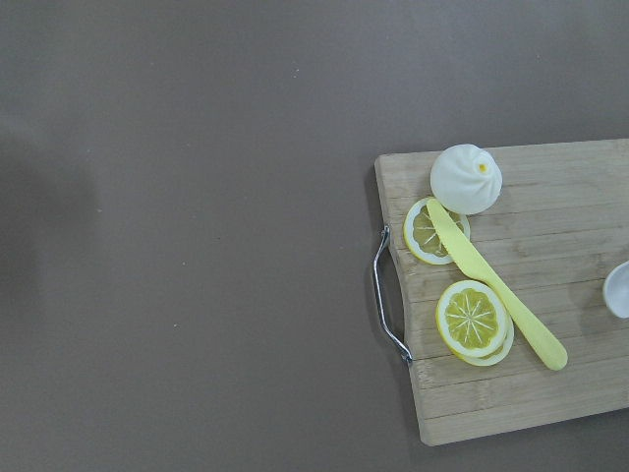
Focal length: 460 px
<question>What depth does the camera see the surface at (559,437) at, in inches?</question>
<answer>~15.0 inches</answer>
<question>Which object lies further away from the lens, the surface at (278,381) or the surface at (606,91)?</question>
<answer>the surface at (606,91)</answer>
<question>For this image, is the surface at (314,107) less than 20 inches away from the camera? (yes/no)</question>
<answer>yes</answer>
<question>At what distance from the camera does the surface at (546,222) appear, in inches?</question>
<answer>~16.0 inches</answer>
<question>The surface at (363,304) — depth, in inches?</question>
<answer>~14.9 inches</answer>
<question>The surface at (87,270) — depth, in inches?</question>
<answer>~13.9 inches</answer>
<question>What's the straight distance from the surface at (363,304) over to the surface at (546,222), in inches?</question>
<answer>~7.2 inches</answer>
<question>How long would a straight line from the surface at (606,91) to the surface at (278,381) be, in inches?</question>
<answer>~17.2 inches</answer>
